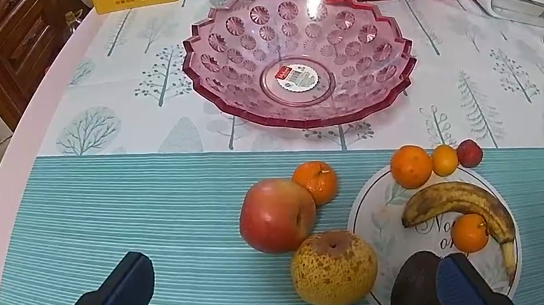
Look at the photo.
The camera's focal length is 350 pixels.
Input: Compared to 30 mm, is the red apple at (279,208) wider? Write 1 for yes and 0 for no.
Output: 1
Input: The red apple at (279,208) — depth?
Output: 285 mm.
